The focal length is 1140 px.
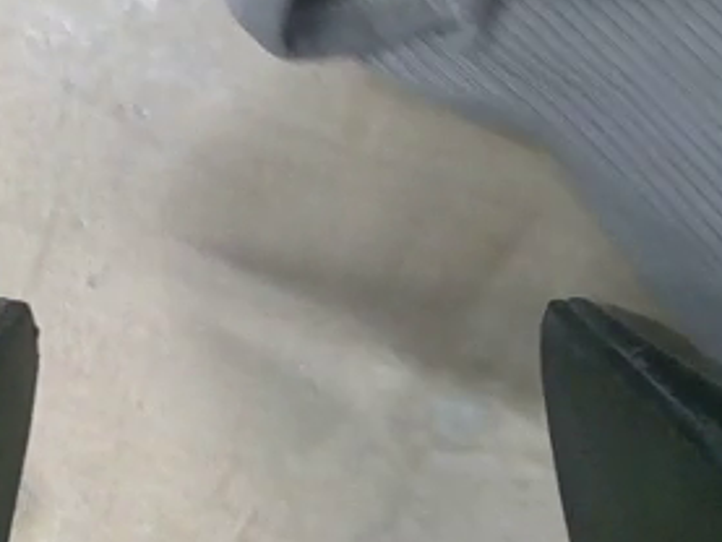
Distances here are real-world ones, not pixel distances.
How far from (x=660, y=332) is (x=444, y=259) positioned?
0.030 metres

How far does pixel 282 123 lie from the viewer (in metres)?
0.157

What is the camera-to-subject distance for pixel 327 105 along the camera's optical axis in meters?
0.154

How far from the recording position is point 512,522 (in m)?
0.175

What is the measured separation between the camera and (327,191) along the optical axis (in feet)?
0.523

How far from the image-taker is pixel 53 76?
0.539 feet

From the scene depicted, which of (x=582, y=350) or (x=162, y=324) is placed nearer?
(x=582, y=350)

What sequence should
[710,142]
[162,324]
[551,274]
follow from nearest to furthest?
[710,142] < [551,274] < [162,324]

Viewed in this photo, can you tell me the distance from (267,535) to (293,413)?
0.086 ft

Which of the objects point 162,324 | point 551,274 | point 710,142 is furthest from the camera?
point 162,324

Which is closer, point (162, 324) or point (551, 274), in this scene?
point (551, 274)

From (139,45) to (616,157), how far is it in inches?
2.70

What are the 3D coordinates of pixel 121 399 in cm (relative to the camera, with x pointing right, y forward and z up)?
(-4.0, 18.8, -2.1)

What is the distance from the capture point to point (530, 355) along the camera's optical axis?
0.531 feet

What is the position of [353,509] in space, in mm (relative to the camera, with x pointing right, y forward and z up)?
(-2, 184, -38)

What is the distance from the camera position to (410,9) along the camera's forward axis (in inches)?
5.10

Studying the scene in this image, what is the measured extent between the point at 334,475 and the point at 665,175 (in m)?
0.077

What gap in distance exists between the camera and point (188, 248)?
0.171 meters

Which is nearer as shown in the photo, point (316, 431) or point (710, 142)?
point (710, 142)

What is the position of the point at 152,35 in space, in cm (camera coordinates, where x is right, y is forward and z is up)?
(-2.9, 15.6, 3.3)

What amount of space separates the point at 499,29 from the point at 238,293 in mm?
62

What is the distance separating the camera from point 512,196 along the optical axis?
0.152 m
